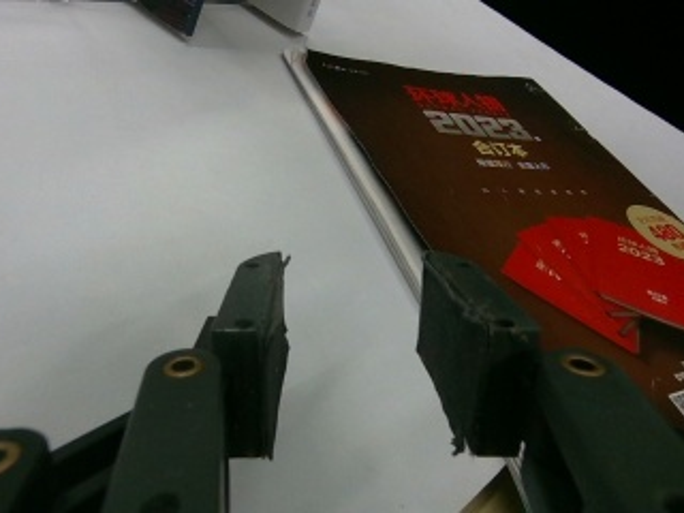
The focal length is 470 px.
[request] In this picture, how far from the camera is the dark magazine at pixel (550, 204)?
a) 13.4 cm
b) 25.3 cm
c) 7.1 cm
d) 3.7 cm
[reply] b
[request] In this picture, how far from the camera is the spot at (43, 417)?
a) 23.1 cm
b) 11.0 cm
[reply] b
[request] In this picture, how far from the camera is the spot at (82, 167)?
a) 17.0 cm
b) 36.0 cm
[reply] a
